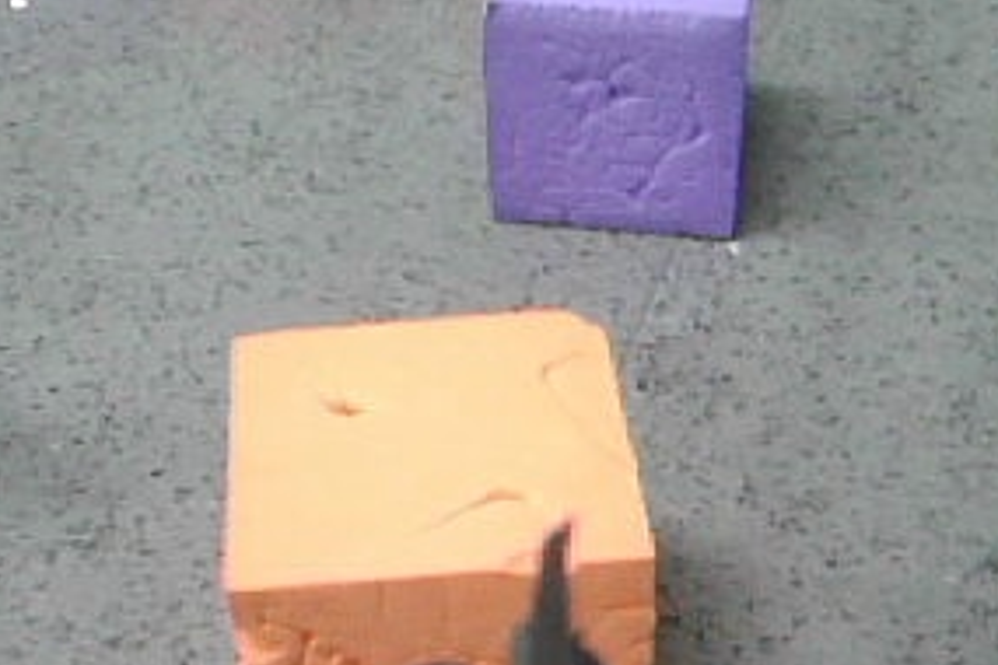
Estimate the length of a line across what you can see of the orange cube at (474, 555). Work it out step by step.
Real size ≈ 6.2 cm
Endpoints: (229, 593), (648, 529)
Size in the image = √((648 - 229)² + (593 - 529)²) = 424 px
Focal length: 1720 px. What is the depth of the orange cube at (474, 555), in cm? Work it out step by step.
Distance = focal length · real size / size in the image = 1720 · 6.2 / 424 = 25.2 cm
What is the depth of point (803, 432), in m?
0.36
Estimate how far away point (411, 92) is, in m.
0.47
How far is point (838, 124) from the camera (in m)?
0.45
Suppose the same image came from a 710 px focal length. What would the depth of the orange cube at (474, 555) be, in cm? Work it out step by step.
Distance = focal length · real size / size in the image = 710 · 6.2 / 424 = 10.4 cm
